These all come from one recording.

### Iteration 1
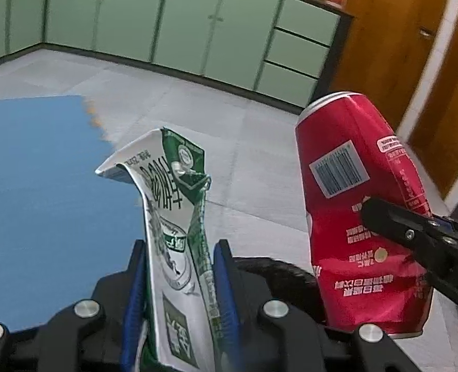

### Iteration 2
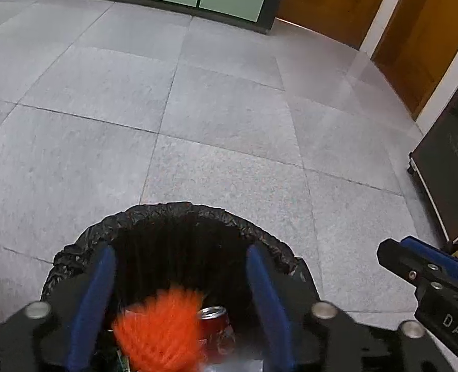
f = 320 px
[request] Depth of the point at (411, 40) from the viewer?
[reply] roughly 77.6 in
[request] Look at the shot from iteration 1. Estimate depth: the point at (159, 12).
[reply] roughly 71.3 in
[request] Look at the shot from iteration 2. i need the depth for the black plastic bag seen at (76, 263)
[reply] roughly 12.6 in
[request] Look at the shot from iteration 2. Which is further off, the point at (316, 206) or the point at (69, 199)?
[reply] the point at (316, 206)
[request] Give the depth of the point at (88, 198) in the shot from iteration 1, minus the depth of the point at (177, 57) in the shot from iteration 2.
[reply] -40.8 in
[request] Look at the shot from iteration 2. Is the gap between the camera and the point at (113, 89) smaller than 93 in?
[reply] yes
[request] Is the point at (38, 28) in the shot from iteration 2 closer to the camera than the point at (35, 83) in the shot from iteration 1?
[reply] yes
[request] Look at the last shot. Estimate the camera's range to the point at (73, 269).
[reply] roughly 12.4 in
